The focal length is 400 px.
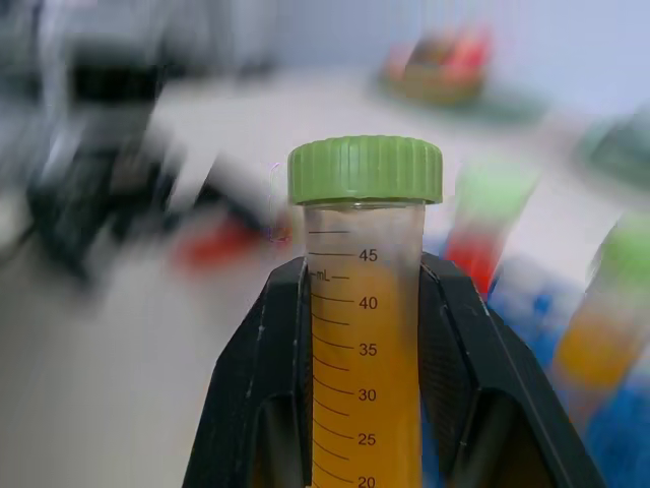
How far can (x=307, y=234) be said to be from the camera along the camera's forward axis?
0.297ft

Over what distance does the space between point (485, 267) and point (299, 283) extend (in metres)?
0.154

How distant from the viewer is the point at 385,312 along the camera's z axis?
84 mm

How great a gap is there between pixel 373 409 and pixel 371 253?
0.034 meters

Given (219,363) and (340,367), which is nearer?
(219,363)

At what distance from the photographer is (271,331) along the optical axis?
2.75 inches

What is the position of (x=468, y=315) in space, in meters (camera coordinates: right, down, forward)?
(0.026, 0.013, 0.071)

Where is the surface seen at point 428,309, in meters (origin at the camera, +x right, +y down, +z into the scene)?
(0.023, 0.014, 0.084)

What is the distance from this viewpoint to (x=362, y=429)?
0.288 feet

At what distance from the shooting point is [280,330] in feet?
0.230

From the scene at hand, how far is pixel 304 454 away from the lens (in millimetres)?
66

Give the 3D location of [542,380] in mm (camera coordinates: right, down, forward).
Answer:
(34, 21, 60)

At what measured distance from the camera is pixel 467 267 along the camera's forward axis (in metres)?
0.214

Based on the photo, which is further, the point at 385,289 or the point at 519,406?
the point at 385,289

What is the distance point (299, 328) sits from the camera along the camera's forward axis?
0.071 metres

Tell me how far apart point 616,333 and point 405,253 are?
13.7 cm

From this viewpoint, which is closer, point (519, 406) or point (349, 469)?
point (519, 406)

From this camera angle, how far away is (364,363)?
3.36 inches

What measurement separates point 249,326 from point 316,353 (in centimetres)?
2.4

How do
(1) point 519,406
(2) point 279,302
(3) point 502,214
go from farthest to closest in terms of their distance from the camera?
(3) point 502,214 → (2) point 279,302 → (1) point 519,406

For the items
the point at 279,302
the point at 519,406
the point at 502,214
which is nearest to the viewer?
the point at 519,406

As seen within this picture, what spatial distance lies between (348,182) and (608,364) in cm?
16.7
